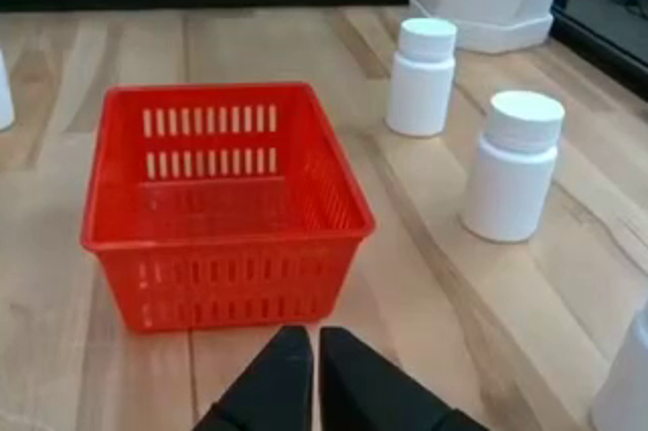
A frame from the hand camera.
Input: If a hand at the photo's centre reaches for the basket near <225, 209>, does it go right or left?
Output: left
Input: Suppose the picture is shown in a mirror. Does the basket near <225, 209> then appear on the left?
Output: no
